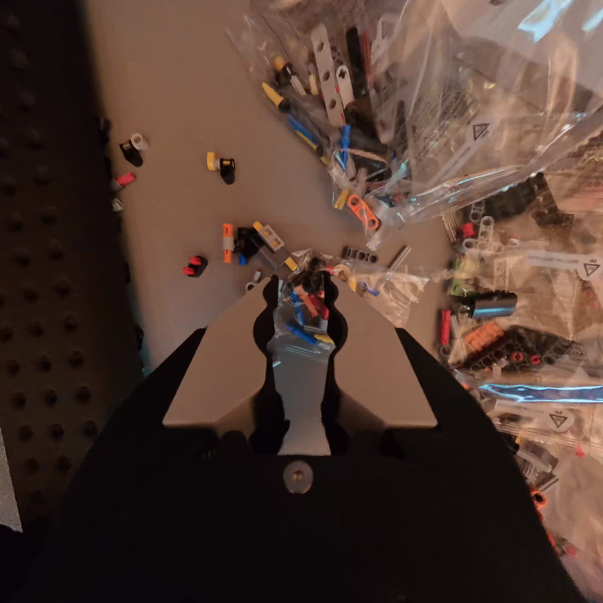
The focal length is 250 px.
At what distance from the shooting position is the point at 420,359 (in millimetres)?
81

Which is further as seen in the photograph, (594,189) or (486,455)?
(594,189)

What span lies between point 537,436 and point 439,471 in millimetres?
158

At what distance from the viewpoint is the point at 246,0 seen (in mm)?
168

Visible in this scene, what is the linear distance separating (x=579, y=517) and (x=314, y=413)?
184mm

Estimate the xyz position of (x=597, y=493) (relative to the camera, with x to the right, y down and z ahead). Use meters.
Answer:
(0.195, 0.126, 0.166)

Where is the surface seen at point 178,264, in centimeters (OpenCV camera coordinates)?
(-8.6, -2.5, 17.6)

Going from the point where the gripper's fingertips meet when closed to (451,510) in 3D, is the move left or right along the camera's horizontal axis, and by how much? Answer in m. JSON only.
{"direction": "right", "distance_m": 0.026}

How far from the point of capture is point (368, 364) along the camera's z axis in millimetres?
79

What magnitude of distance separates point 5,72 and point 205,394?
9.15 inches

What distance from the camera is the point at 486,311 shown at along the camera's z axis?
6.13 inches

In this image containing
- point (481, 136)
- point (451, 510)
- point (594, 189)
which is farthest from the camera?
point (594, 189)

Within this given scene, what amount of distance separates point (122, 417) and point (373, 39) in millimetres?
216

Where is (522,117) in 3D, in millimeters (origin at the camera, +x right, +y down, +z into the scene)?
(85, -71, 97)

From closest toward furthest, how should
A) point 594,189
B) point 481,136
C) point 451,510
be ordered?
point 451,510, point 481,136, point 594,189

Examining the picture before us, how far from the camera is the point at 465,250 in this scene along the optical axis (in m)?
0.161

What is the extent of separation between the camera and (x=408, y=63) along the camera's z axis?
0.125 metres

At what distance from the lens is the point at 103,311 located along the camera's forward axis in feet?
0.512

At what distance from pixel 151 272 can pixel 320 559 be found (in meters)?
0.184

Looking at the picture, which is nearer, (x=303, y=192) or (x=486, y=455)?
(x=486, y=455)

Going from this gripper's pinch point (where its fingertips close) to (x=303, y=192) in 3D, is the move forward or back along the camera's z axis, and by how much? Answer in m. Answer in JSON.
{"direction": "forward", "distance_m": 0.021}

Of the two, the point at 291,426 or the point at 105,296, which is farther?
the point at 291,426

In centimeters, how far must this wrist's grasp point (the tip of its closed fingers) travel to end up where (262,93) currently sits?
13.0

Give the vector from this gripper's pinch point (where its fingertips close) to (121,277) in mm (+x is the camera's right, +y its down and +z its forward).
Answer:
(-117, -1, 12)

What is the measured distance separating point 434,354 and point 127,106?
0.888ft

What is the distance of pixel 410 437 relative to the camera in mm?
60

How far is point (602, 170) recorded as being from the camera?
0.474 ft
